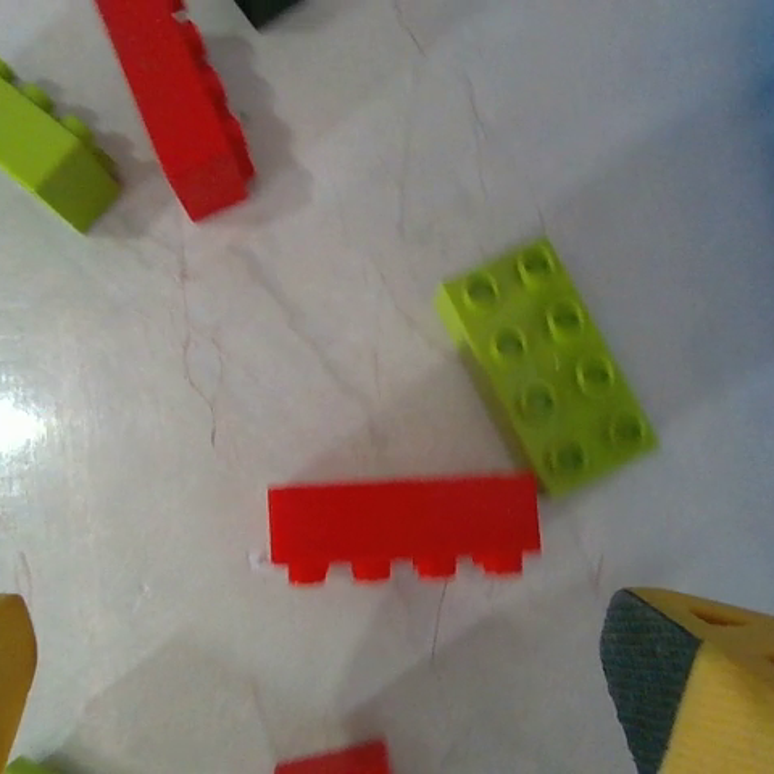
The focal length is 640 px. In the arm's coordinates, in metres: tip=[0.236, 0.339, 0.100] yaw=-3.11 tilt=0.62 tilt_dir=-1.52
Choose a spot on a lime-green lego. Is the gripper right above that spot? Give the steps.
Lime-green lego: pixel (0, 113)
Where the gripper would land: (323, 577)
Offset right in the image: about -0.086 m
Offset up in the image: about 0.124 m
Image right, in the arm's axes = (cos(yaw), sin(yaw)) = (cos(-3.11), sin(-3.11)) = (-1.000, -0.032)
Image up, in the arm's axes = (-sin(yaw), cos(yaw)) = (0.032, -1.000)
Move = offset right * image right + offset up * image up = -0.086 * (-1.000, -0.032) + 0.124 * (0.032, -1.000) = (0.090, -0.121) m
New position = tip + move = (0.236, 0.339) + (0.090, -0.121) = (0.326, 0.218) m
Length of the move = sqrt(0.090^2 + (-0.121)^2) = 0.151 m
Lined up (within 0.02 m)? 0.151 >= 0.02, so no
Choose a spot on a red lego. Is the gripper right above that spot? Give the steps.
Red lego: pixel (431, 523)
Where the gripper would land: (323, 577)
Offset right in the image: about 0.025 m
Offset up in the image: about 0.012 m
Image right, in the arm's axes = (cos(yaw), sin(yaw)) = (cos(-3.11), sin(-3.11)) = (-1.000, -0.032)
Image up, in the arm's axes = (-sin(yaw), cos(yaw)) = (0.032, -1.000)
Move = offset right * image right + offset up * image up = 0.025 * (-1.000, -0.032) + 0.012 * (0.032, -1.000) = (-0.025, -0.013) m
New position = tip + move = (0.236, 0.339) + (-0.025, -0.013) = (0.211, 0.326) m
Length of the move = sqrt((-0.025)^2 + (-0.013)^2) = 0.028 m
Lined up (within 0.02 m)? 0.028 >= 0.02, so no
